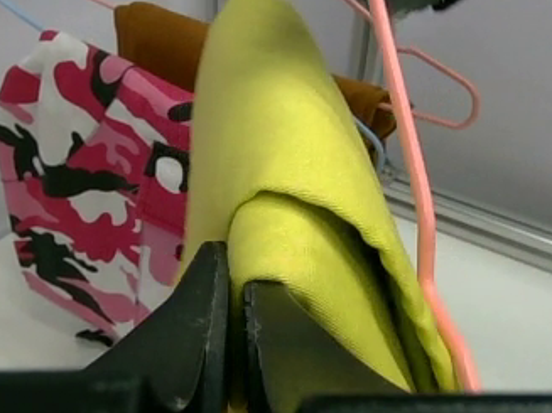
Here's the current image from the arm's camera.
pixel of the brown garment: (162, 36)
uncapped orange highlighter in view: 0.
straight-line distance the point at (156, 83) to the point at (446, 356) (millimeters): 390
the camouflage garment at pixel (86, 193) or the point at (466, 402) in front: point at (466, 402)
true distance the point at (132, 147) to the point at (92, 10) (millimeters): 376
